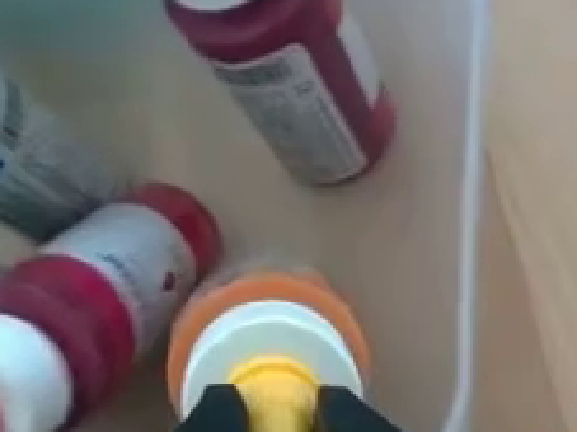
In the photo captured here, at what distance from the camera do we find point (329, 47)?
17.5cm

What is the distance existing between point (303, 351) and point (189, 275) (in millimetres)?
88

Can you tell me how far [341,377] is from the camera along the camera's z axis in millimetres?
114

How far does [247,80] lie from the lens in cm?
17.7

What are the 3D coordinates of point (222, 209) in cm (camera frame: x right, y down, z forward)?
(-2.0, -0.2, 24.1)

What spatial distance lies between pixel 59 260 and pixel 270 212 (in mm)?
81

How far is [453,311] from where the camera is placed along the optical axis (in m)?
0.212

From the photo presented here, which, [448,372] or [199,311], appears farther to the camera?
[448,372]

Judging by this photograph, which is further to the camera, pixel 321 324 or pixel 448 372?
pixel 448 372

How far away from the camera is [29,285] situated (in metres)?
0.161

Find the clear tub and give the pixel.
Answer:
[456,120]

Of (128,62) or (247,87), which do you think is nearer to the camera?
(247,87)

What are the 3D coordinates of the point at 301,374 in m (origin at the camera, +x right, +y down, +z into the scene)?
(0.001, 0.021, 0.110)

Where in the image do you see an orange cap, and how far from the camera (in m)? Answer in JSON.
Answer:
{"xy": [278, 410], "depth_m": 0.103}

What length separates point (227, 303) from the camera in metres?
0.122

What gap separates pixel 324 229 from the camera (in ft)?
0.754

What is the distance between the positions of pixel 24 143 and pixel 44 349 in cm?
6.6

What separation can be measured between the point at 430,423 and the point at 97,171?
0.370 feet

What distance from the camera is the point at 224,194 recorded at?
0.797ft
